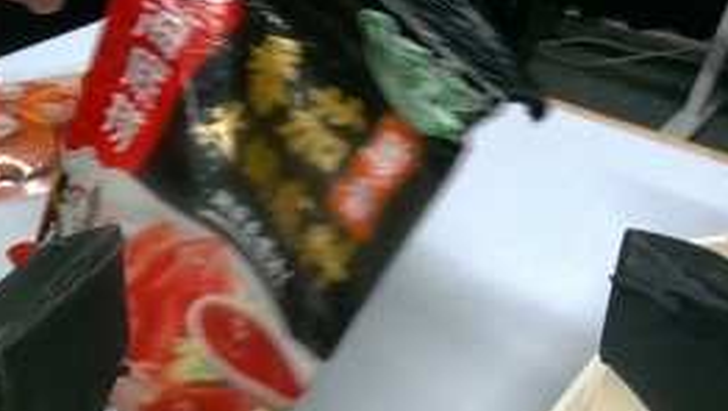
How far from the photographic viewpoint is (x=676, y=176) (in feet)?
1.39

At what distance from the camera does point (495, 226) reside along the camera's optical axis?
375mm

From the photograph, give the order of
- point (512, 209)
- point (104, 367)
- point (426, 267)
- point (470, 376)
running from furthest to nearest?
point (512, 209) → point (426, 267) → point (470, 376) → point (104, 367)

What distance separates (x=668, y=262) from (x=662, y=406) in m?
0.02

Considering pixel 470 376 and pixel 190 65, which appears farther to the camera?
pixel 470 376

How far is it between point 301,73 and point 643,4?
225.0 centimetres

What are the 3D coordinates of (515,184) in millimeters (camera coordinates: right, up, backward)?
(98, 13, -410)

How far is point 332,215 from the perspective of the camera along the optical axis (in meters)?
0.15

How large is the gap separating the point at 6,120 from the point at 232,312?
0.33 m

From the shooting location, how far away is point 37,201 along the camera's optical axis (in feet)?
1.25

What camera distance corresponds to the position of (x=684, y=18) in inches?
81.23

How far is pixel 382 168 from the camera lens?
143 mm

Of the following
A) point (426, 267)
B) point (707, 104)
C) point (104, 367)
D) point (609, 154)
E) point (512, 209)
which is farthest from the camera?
point (707, 104)

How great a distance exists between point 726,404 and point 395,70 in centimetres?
9.0

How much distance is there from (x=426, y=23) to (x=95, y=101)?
125 millimetres

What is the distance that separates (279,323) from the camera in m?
0.17

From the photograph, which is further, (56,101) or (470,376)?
(56,101)

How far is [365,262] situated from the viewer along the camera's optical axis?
0.15 m

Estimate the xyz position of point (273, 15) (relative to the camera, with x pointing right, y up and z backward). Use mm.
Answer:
(-25, 53, -168)

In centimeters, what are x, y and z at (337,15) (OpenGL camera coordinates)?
(-0.7, 4.7, -15.1)

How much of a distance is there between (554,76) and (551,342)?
5.687 ft

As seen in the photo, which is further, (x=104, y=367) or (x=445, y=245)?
(x=445, y=245)

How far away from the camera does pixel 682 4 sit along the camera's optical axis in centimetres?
204.7
